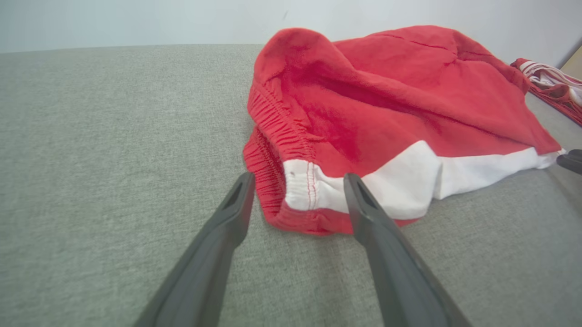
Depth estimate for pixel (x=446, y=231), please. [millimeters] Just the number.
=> 140
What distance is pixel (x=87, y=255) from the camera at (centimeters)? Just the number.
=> 10.0
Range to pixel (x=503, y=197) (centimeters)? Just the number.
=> 16.7
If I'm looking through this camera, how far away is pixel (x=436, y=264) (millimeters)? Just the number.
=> 126
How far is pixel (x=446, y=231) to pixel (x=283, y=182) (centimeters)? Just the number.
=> 11.1
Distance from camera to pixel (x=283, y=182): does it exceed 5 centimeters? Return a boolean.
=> True
